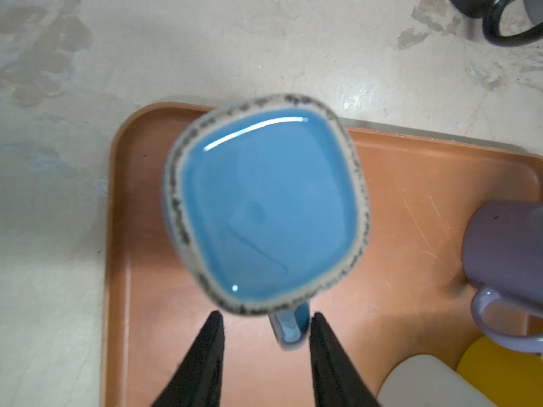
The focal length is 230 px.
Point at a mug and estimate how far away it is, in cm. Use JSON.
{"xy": [537, 253], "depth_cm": 16.2}
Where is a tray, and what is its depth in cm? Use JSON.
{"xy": [396, 311], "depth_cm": 19.3}
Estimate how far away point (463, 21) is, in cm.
20.4
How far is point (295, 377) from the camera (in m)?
0.17
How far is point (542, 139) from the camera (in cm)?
23.3
